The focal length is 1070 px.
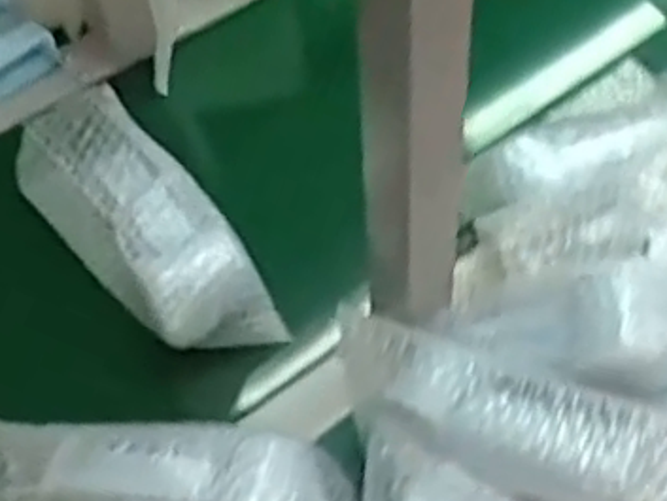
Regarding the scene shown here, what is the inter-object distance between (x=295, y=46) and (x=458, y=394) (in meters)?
0.454

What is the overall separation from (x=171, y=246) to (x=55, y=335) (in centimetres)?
31.7

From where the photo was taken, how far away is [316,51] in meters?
0.939

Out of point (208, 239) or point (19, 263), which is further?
point (19, 263)

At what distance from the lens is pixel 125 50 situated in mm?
838

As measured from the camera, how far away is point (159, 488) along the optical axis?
1.927ft

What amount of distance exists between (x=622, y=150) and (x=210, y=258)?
285 millimetres

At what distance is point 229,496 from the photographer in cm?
57.3

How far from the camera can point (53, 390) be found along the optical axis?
96.7 centimetres

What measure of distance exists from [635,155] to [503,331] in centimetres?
17.9

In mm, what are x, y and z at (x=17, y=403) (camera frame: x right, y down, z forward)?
(-267, 132, 960)

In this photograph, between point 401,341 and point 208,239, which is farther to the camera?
point 208,239

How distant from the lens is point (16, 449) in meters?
0.603

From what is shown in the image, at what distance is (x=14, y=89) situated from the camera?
822 millimetres

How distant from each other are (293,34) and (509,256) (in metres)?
0.372

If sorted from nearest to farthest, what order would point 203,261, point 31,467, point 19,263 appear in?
1. point 31,467
2. point 203,261
3. point 19,263

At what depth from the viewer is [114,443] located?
1.975 feet

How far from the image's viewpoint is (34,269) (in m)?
0.939

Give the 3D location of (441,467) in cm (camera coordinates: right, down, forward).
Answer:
(5.8, 11.5, 56.3)

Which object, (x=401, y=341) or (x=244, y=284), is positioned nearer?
(x=401, y=341)

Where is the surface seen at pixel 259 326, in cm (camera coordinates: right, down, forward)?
(-4.5, 4.9, 69.7)

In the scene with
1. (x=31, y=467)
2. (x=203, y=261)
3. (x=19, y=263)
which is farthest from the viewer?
(x=19, y=263)

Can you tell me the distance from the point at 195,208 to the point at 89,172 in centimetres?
8.4
